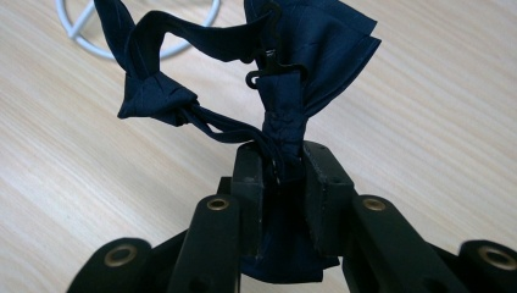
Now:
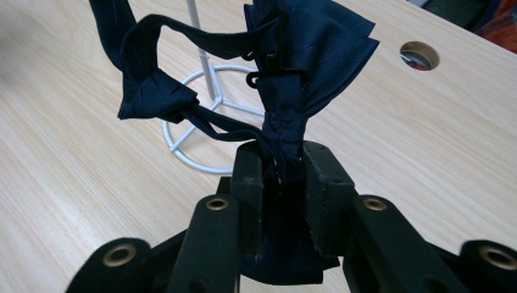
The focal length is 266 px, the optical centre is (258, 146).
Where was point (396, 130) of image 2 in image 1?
[354, 0]
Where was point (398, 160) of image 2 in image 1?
hidden
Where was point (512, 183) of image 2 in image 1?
[481, 52]
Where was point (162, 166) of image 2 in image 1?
[63, 59]
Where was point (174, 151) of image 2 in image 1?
[76, 39]
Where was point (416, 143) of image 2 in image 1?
[377, 14]
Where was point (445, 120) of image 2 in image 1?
out of view
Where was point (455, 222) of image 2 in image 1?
[417, 98]
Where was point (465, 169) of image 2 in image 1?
[431, 40]
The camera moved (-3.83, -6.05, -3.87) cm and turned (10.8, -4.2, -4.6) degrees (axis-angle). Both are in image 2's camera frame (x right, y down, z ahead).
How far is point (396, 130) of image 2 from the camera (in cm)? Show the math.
In image 1: (354, 0)
Lens distortion: small
Without the rotation = (354, 0) rotated by (-10.8, 4.2, 4.6) degrees = (377, 65)
Parallax in y = 65 - 130 = -65 px
Pixels from centre = 65 - 146 = -81 px
Depth = (focal length * move down - pixels from centre * move ahead) / parallax = (266 * (-6.05) - (-81) * (-3.87)) / (-65) = (-1609.3 - 313.47) / (-65) = -1922.77 / (-65) = 29.6 cm
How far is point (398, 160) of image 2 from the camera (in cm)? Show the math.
In image 1: hidden, so can't triangulate
Depth by eye: about 27.7 cm
